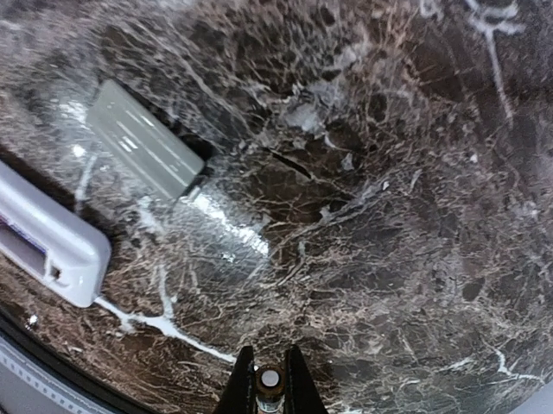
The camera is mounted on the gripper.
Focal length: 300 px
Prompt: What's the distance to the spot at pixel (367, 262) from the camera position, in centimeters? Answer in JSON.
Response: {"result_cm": 13.0}

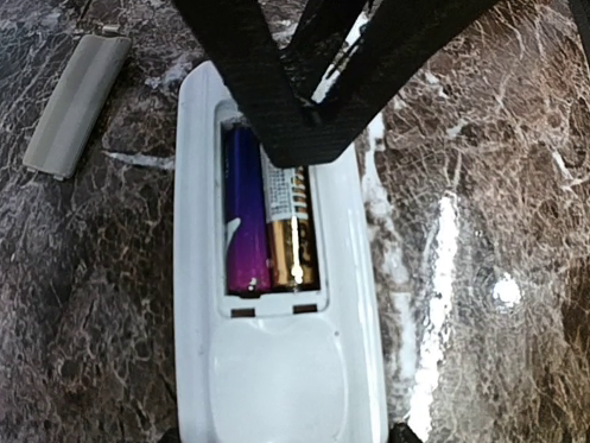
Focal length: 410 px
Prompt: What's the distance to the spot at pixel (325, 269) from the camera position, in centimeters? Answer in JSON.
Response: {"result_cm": 9.2}

